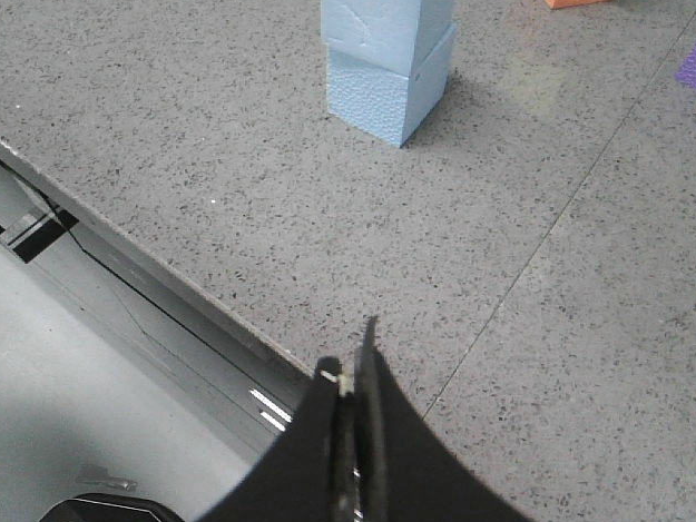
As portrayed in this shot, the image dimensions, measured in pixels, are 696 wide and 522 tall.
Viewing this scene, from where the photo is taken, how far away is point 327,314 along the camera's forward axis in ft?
1.007

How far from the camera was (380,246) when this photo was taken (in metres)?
0.331

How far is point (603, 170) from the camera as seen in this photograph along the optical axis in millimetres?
365

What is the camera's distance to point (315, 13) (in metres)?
0.440

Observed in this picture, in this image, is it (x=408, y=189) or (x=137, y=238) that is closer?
(x=137, y=238)

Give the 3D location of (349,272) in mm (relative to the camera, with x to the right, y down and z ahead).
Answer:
(1, 6, 321)

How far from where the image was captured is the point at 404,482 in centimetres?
7.1

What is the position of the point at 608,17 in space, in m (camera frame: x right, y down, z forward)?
(0.212, -0.199, 0.448)

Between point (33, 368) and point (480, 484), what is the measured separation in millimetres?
1260

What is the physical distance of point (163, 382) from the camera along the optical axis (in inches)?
44.03

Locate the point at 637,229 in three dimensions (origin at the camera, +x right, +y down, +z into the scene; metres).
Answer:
(0.178, -0.019, 0.342)

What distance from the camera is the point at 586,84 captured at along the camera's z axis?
407mm

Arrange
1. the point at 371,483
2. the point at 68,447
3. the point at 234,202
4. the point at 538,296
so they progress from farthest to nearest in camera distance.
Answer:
1. the point at 68,447
2. the point at 234,202
3. the point at 538,296
4. the point at 371,483

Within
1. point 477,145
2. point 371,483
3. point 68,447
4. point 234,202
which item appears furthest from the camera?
point 68,447

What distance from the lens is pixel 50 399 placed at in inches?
43.25

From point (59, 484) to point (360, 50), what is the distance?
3.391ft

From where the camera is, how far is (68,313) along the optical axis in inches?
46.70

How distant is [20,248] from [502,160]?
49.6cm

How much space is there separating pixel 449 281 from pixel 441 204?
0.055 meters

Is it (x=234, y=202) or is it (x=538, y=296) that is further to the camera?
(x=234, y=202)

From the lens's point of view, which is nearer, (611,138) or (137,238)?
(137,238)

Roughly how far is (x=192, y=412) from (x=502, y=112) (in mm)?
912
